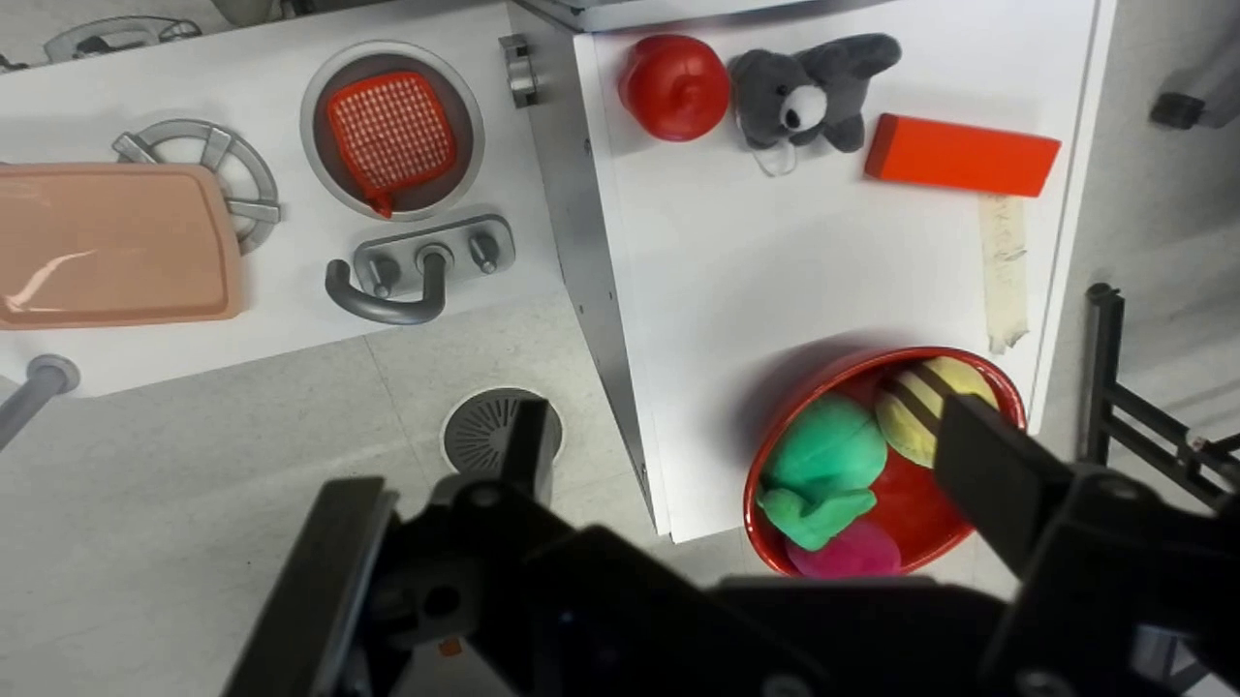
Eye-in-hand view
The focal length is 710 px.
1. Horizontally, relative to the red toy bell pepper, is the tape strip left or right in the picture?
Right
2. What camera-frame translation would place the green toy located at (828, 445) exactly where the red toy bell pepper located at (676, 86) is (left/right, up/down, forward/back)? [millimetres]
85mm left / 149mm up / 93mm back
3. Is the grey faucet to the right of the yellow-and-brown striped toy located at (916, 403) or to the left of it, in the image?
Left
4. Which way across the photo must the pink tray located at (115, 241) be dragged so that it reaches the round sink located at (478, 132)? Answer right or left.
Right
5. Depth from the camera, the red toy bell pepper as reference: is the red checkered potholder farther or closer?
Farther
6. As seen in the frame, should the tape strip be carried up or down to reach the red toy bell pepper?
Up
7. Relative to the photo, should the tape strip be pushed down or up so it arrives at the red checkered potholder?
Up
